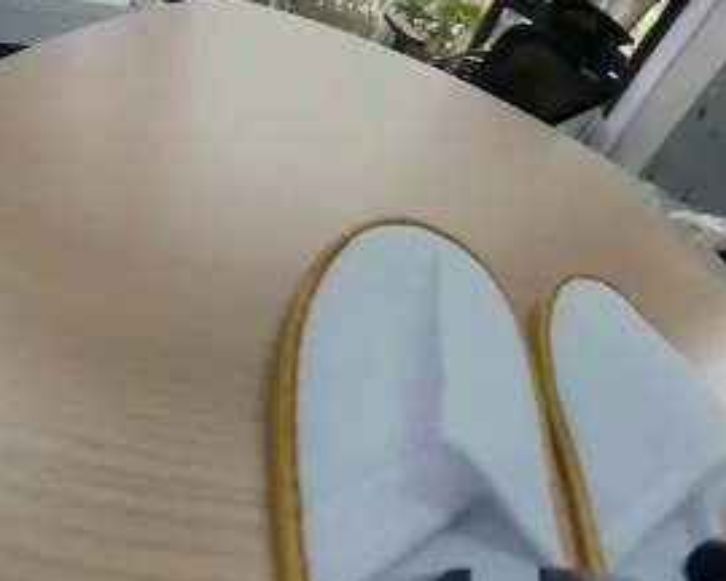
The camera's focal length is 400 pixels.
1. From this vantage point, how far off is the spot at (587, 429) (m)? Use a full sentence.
Looking through the camera, the spot at (587, 429) is about 0.154 m away.
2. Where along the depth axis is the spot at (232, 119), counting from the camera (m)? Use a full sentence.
From the lens, the spot at (232, 119) is about 0.283 m away.
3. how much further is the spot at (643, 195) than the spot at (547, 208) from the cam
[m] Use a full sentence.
Along the optical axis, the spot at (643, 195) is offset behind the spot at (547, 208) by 0.272 m.
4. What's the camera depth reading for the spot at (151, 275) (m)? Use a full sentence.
From the look of it, the spot at (151, 275) is 0.160 m from the camera.
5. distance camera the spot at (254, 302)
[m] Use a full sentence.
The scene depth at the spot at (254, 302) is 0.164 m.
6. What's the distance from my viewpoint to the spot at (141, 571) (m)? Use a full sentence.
From the viewpoint of this photo, the spot at (141, 571) is 0.085 m away.
